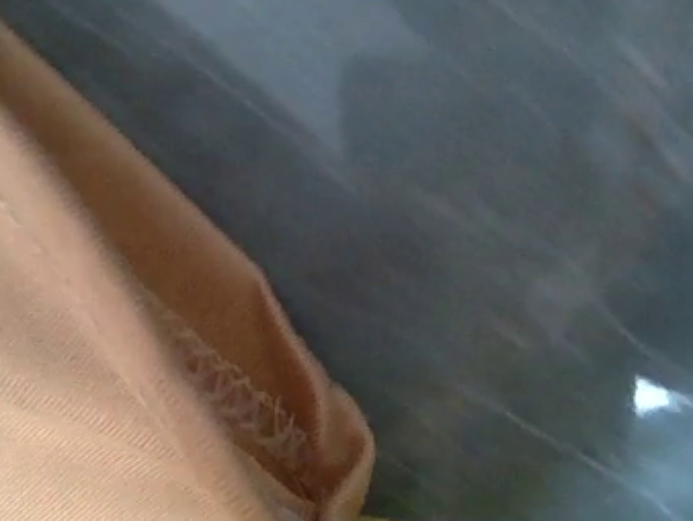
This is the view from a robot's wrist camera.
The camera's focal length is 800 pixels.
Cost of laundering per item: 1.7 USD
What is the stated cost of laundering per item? 1.7 USD
Say the depth of the spot at pixel [327, 364]. (Unit: inches) about 3.5 inches
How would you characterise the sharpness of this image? Rather soft and somewhat blurred
What depth does the camera see the spot at pixel [187, 347] at? (Unit: inches) about 3.3 inches
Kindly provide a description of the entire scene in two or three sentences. A piece of tan or peach-coloured fabric, folded along its edge and showing seam stitching, occupies the left side of the view. The remainder is a dark grey, glossy surface with pale streaks. A bright white spot is visible on that surface towards the lower right.
Is the point seen at [261, 409] nearer than 7.5 inches to the camera or not? True or false? true
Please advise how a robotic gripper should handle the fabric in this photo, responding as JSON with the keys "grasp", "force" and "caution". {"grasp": "pinch a folded edge of the fabric", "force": "gentle", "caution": "avoid snagging the loose threads along the seam"}
What depth does the camera see the spot at pixel [95, 493] at? (Unit: inches) about 3.9 inches
